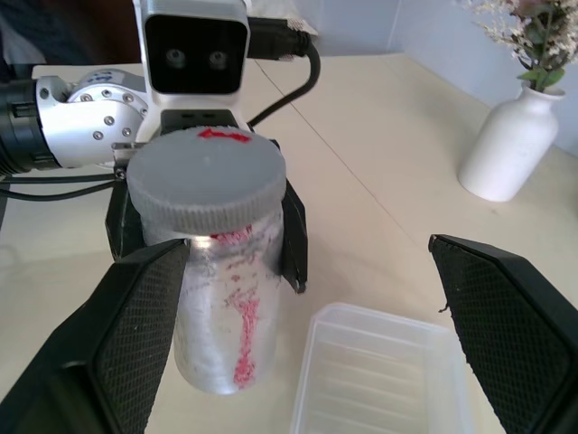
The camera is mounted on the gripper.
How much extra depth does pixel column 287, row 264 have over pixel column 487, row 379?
0.057 m.
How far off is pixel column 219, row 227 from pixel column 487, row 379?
0.075 m.
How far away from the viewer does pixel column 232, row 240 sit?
0.110 m.
